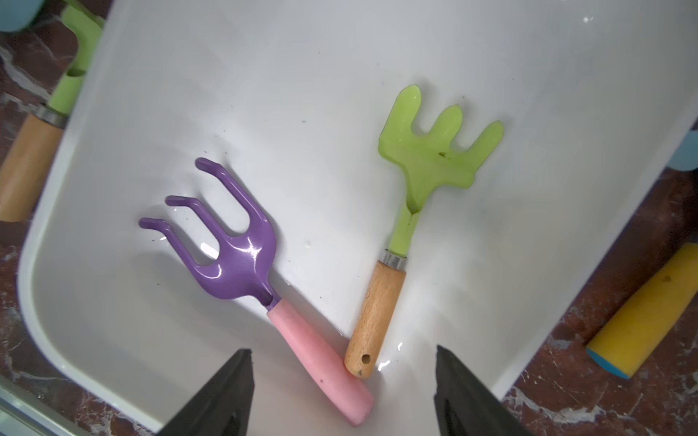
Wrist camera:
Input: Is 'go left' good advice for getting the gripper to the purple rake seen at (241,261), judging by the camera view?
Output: yes
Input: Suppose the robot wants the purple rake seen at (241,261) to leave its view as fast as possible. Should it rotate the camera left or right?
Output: right
